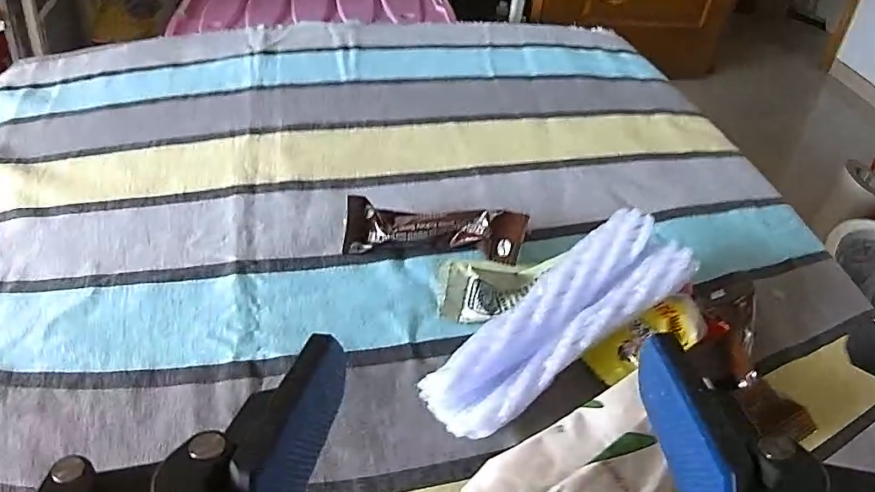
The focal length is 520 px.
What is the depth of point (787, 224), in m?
0.29
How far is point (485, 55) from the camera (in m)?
0.39
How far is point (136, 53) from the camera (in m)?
0.32
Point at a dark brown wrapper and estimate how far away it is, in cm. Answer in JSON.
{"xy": [498, 232], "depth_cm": 23.3}
